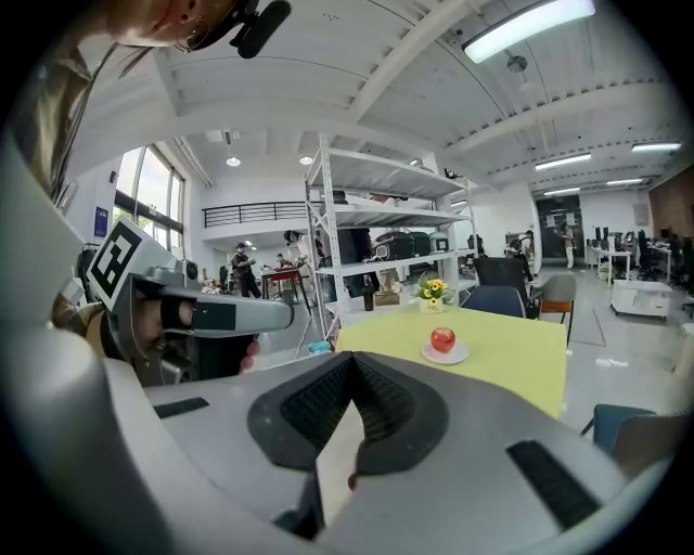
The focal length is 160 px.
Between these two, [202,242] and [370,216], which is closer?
[370,216]

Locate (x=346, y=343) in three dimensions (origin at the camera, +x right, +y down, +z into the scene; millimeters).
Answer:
(-20, 301, 677)

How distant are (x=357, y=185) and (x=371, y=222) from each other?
454 mm

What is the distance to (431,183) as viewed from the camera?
5.615ft

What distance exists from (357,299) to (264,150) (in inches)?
251.86

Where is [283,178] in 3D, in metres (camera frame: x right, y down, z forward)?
(-3.037, -4.295, 6.466)

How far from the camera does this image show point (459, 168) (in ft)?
9.089

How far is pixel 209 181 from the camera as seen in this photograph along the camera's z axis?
486.7 centimetres

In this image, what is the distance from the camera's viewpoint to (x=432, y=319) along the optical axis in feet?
2.475

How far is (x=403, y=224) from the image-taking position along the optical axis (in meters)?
2.028

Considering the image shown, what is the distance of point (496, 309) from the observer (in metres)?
0.804

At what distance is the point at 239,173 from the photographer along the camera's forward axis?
5545mm

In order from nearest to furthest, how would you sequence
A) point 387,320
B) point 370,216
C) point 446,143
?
1. point 387,320
2. point 370,216
3. point 446,143

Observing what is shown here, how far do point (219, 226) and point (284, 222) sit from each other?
284.6 cm

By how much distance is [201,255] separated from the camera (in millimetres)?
5050

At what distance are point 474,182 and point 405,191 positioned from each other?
2.971 m

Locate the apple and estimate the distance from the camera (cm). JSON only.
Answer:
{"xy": [444, 339], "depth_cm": 45.4}

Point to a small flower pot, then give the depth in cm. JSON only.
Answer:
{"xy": [432, 293], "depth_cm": 78.5}

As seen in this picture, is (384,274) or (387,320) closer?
(387,320)
